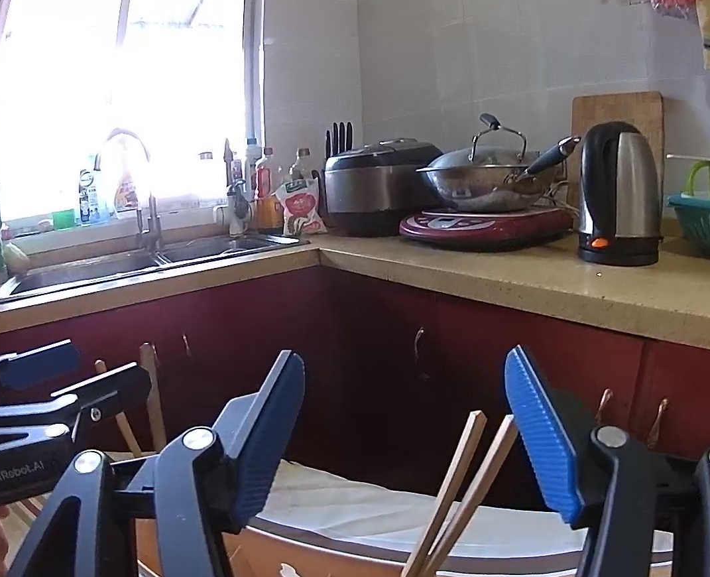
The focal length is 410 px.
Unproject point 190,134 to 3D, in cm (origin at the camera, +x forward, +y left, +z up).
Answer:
(131.8, 61.2, 54.0)

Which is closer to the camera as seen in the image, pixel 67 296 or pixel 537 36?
pixel 67 296

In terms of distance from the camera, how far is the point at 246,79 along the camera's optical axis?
4.597 feet

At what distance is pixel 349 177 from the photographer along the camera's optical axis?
994mm

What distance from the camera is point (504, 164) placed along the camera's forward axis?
71.6 centimetres

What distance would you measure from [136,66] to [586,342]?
1552 mm

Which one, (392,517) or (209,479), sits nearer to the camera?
(209,479)

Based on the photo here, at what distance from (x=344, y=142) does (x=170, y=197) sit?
644mm

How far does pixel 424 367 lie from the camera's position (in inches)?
28.33

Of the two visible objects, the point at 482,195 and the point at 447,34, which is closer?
the point at 482,195

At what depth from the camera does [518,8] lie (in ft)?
2.98

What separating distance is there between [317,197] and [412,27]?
2.490ft

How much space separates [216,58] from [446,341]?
136.6cm

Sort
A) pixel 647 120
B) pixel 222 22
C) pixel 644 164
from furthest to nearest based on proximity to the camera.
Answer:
1. pixel 222 22
2. pixel 647 120
3. pixel 644 164

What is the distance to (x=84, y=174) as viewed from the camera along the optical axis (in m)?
1.04

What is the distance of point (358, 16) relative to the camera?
4.872ft

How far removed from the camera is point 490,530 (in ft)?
1.15

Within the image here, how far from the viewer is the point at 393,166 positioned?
0.96 m

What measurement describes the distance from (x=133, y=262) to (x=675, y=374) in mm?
1205

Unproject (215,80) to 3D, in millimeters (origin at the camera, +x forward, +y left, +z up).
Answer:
(1337, 555, 771)

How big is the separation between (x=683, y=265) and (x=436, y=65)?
106.9cm

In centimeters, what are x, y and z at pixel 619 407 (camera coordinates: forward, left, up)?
(41.4, -32.4, -15.7)

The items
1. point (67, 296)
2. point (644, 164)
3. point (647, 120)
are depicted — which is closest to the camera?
point (644, 164)
